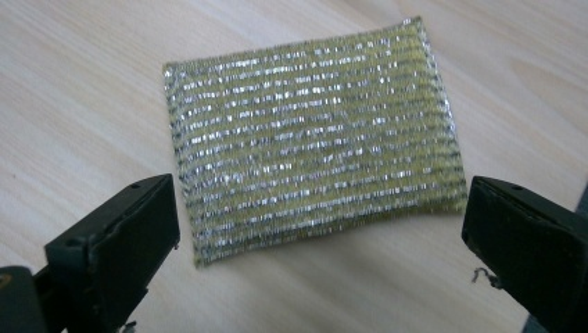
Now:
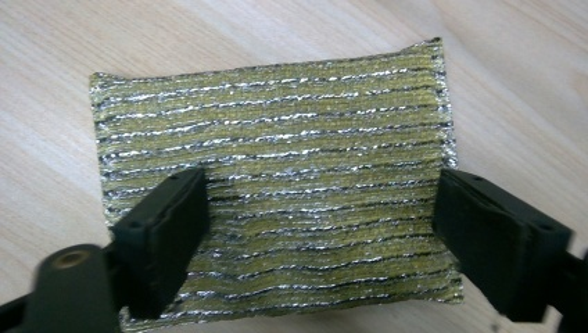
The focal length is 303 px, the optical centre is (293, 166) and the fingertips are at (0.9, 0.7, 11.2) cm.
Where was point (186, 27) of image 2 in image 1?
[213, 31]
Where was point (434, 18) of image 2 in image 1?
[399, 17]
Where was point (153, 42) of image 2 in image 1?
[187, 42]
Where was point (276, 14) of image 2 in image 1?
[283, 21]
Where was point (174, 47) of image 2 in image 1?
[203, 46]
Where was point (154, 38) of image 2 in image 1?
[188, 39]
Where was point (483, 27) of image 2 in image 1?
[438, 27]
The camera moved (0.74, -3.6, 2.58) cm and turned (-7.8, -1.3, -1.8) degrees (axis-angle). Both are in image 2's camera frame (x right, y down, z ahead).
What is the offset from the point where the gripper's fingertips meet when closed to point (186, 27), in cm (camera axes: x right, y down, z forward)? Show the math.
Match in image 1: (213, 31)
Lens distortion: small
Without the rotation = (213, 31) rotated by (7.8, 1.3, 1.8) degrees = (220, -24)
Shift in y = -24 - 27 = -51 px
Pixels from centre = -24 - 166 = -190 px
Depth = (focal length * move down - pixels from centre * move ahead) / shift = (303 * (-3.6) - (-190) * 2.58) / (-51) = (-1090.8 - (-490.2)) / (-51) = -600.6 / (-51) = 11.8 cm
Right of the camera = (x - centre x) * depth / focal length = (186 - 293) * 11.8 / 303 = -4.2 cm
Down from the camera = (y - centre y) * depth / focal length = (27 - 166) * 11.8 / 303 = -5.4 cm
From the fingertips = (right, down, depth) - fingertips = (-4.2, -5.4, 11.8) - (0.9, 0.7, 11.2) = (-5.1, -6.1, 0.6) cm
Is that point where the fingertips would close? no
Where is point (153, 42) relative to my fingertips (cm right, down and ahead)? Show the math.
Match in image 1: (187, 42)
Lens distortion: small
Without the rotation = (187, 42) rotated by (7.8, 1.3, 1.8) degrees = (192, -12)
Shift in y = -12 - 42 = -54 px
Pixels from centre = -12 - 166 = -178 px
Depth = (focal length * move down - pixels from centre * move ahead) / shift = (303 * (-3.6) - (-178) * 2.58) / (-54) = (-1090.8 - (-459.24)) / (-54) = -631.56 / (-54) = 11.7 cm
Right of the camera = (x - centre x) * depth / focal length = (153 - 293) * 11.7 / 303 = -5.4 cm
Down from the camera = (y - centre y) * depth / focal length = (42 - 166) * 11.7 / 303 = -4.8 cm
From the fingertips = (right, down, depth) - fingertips = (-5.4, -4.8, 11.7) - (0.9, 0.7, 11.2) = (-6.3, -5.5, 0.5) cm
Is that point where the fingertips would close? no
